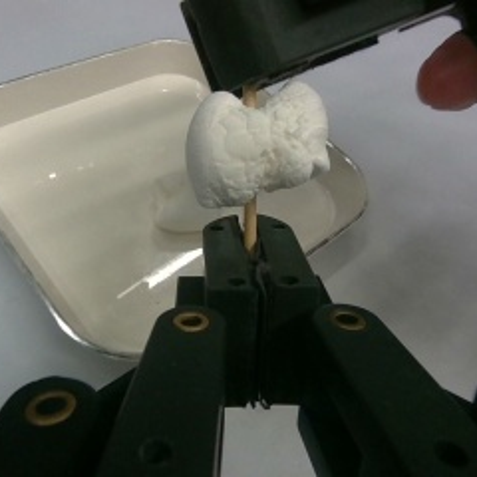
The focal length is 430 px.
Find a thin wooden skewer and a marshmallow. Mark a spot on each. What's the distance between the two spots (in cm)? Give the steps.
Thin wooden skewer: pixel (249, 219), depth ≈ 10.0 cm
Marshmallow: pixel (259, 148), depth ≈ 9.1 cm
Gap across the image ≈ 1.5 cm
Depth gap = 10.0 - 9.1 = 0.9 cm
Distance = sqrt(gap across the image^2 + depth gap^2) = sqrt(1.5^2 + 0.9^2) = 1.7 cm
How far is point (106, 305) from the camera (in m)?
0.160
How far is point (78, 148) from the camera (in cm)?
20.6
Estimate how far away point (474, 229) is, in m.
0.219
